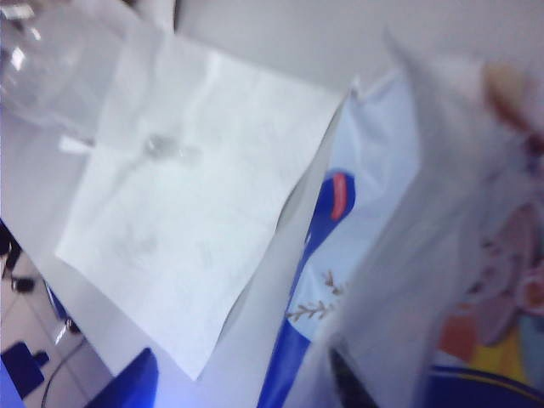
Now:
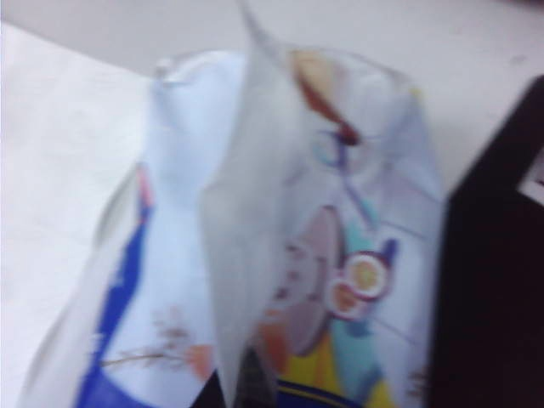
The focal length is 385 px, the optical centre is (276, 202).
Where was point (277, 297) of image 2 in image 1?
[471, 290]
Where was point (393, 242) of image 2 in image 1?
out of view
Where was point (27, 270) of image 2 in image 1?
[232, 247]
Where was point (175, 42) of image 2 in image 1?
[357, 56]
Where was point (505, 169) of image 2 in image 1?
out of view
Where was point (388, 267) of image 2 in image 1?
out of view
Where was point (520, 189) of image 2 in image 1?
out of view
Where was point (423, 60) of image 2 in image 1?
out of view
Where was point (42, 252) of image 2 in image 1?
[243, 233]
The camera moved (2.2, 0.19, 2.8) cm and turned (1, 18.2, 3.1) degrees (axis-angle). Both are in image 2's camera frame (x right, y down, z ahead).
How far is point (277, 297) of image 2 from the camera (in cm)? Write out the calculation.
Same point in image 1: (471, 290)
Lens distortion: small
Corrected for the turn = (471, 290) rotated by (-1, -18.2, -3.1) degrees = (339, 281)
Shift in x = 339 - 277 = 62 px
Pixels from centre = 339 - 276 = 63 px
Depth = (focal length * move right - pixels from centre * move ahead) / shift = (385 * 2.2 - 63 * 2.8) / 62 = (847 - 176.4) / 62 = 670.6 / 62 = 10.8 cm
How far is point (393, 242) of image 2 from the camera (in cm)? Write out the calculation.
Same point in image 1: out of view, so can't triangulate
Estimated depth ~ 10.8 cm
